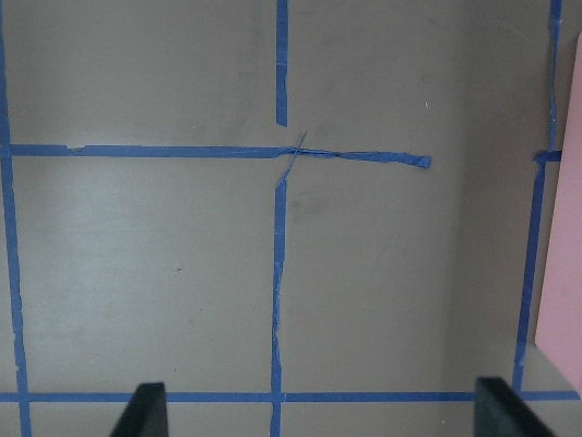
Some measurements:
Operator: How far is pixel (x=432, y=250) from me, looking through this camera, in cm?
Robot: Around 47.3 centimetres.
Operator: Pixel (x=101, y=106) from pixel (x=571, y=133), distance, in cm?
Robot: Around 41.0 centimetres.
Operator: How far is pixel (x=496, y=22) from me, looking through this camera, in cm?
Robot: Around 43.6 centimetres.
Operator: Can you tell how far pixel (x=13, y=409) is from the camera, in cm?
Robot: Around 48.3 centimetres.
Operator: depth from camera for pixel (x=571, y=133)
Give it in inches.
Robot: Around 17.5 inches.
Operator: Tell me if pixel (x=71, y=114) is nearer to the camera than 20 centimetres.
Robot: No.
